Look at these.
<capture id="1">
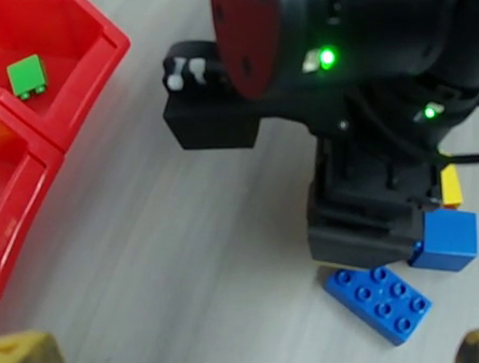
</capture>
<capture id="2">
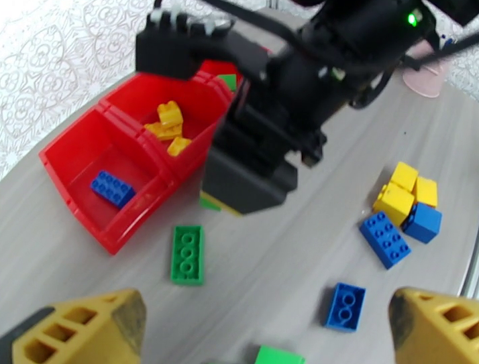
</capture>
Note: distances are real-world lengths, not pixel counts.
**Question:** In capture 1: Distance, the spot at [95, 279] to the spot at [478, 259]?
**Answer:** I get 27.1 centimetres.

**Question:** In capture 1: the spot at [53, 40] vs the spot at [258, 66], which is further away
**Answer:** The spot at [53, 40], by depth.

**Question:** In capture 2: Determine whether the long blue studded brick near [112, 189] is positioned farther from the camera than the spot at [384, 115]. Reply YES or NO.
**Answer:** NO

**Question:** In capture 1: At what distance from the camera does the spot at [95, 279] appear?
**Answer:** Looks like 29.8 centimetres.

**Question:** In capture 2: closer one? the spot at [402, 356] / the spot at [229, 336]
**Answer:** The spot at [402, 356] is closer.

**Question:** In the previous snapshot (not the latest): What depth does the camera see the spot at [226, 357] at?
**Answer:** It's roughly 26.9 centimetres from the lens.

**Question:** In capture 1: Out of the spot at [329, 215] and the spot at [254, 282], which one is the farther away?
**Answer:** The spot at [254, 282] is farther.

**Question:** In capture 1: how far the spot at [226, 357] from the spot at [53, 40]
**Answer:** It's about 31.4 centimetres.

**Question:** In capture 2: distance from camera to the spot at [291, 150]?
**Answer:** About 15.8 centimetres from the camera.

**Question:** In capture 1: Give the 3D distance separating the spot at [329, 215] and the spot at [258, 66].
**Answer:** Best guess: 11.1 centimetres.

